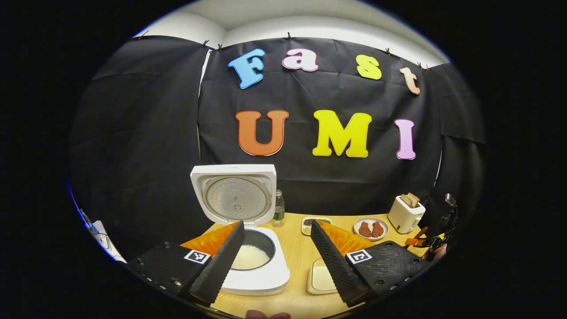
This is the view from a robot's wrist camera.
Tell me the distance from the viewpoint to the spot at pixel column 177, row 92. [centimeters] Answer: 56.6
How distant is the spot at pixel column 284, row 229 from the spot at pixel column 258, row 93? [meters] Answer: 0.839
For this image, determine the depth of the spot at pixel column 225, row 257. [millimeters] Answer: 77
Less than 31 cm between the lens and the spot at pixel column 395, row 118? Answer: No.
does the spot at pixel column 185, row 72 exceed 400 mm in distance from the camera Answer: Yes.
